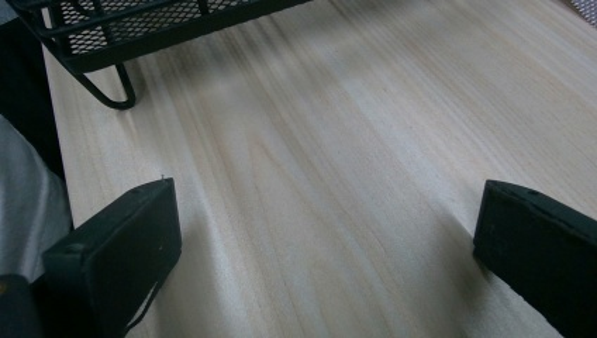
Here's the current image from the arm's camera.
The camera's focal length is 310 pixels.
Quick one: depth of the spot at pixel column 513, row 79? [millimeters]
Approximately 157 mm.

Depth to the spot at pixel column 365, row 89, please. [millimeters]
Approximately 159 mm.

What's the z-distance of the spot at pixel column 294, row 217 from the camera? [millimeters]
Approximately 130 mm.

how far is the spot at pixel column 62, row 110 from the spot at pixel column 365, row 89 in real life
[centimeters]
Approximately 16.0 cm.

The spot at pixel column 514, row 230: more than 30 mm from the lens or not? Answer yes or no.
Yes.

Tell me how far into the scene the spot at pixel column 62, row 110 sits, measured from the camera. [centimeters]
Approximately 16.1 cm.

